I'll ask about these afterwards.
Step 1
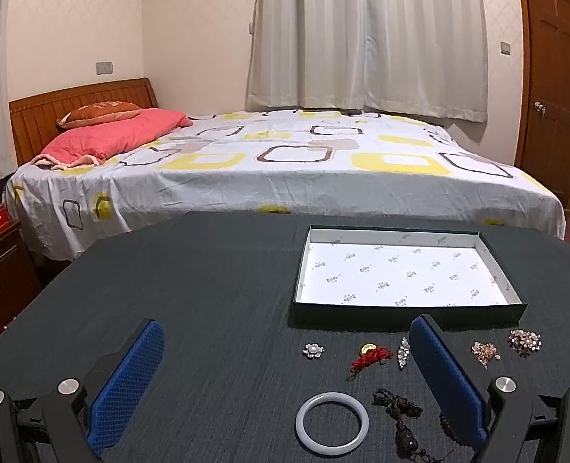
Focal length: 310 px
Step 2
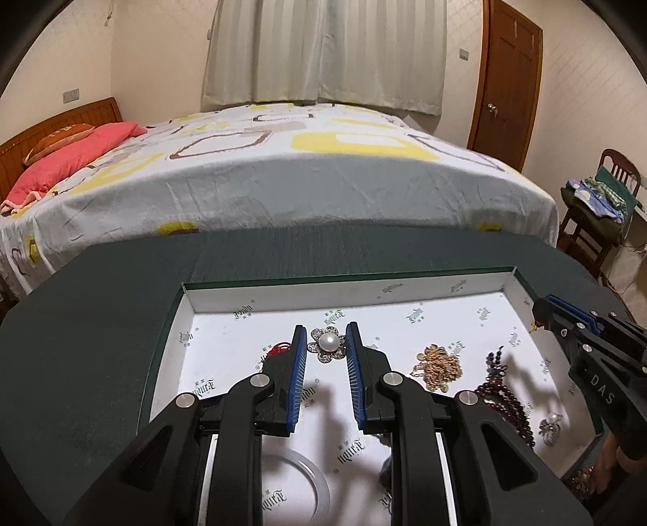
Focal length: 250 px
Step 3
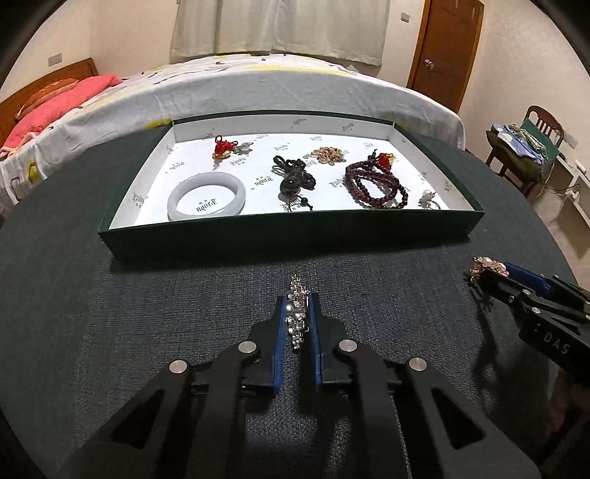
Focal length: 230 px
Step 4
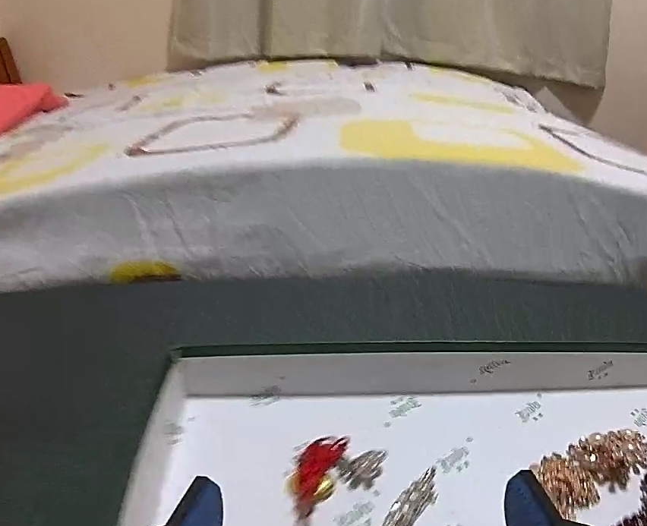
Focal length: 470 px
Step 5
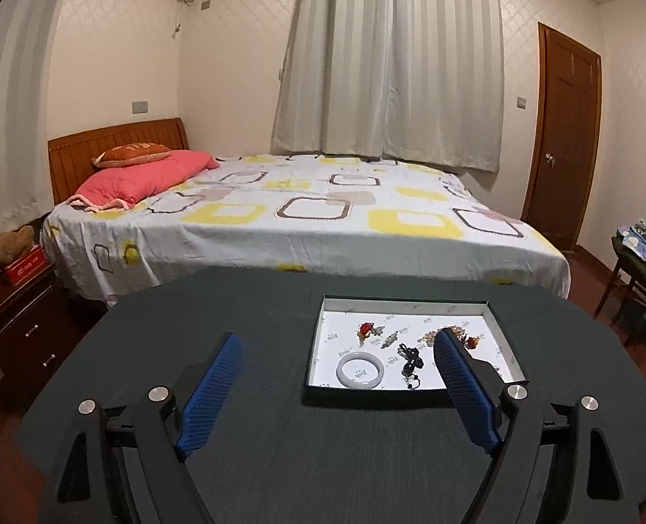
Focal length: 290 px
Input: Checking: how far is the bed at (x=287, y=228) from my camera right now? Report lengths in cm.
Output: ~72.9 cm
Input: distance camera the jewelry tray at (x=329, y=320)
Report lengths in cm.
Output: ~50.4 cm
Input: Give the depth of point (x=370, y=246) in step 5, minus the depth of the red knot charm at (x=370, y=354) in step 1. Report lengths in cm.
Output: 38.0 cm
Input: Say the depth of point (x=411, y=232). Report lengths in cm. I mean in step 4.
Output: ~41.8 cm
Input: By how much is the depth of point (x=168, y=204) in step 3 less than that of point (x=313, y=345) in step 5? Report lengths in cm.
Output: 24.8 cm
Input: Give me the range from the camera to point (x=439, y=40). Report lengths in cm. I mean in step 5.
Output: ~138.1 cm
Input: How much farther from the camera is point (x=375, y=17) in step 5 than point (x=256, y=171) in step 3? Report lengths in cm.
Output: 116.5 cm
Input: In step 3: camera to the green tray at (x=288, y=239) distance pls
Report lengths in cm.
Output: ~14.6 cm
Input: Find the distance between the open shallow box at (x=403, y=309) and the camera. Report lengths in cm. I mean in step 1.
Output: ~33.6 cm
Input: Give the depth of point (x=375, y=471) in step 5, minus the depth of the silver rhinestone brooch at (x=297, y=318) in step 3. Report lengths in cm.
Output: 13.7 cm
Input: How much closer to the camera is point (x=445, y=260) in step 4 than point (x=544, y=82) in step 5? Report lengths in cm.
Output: 95.2 cm
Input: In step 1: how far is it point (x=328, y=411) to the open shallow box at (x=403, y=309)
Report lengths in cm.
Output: ~15.0 cm
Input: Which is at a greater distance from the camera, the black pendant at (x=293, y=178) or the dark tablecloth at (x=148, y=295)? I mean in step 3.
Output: the black pendant
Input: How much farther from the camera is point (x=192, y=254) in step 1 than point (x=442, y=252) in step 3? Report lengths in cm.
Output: 37.4 cm
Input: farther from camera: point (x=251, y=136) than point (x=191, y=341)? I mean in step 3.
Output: yes
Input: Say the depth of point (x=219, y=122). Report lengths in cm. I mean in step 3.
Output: ~25.3 cm
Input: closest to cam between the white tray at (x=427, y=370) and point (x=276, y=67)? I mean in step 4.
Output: the white tray at (x=427, y=370)
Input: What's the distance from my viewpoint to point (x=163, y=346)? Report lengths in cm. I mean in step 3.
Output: ~10.4 cm
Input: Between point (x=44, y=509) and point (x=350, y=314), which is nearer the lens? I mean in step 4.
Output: point (x=44, y=509)
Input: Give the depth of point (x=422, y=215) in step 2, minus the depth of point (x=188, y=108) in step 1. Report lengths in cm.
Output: -172.7 cm
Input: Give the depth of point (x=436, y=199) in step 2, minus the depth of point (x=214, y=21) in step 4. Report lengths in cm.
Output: -118.5 cm
